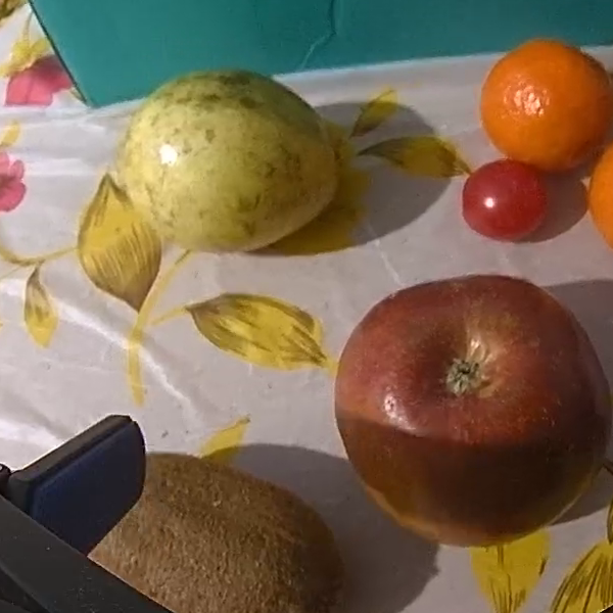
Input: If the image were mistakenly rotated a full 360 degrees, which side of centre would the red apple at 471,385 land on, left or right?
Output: right
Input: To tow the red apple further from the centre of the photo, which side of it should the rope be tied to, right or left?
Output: right
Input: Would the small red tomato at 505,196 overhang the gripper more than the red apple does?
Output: no
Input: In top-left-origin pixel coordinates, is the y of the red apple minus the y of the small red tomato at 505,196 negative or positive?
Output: positive
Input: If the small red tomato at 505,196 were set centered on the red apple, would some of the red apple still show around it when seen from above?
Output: yes
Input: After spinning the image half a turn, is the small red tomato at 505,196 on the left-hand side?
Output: yes
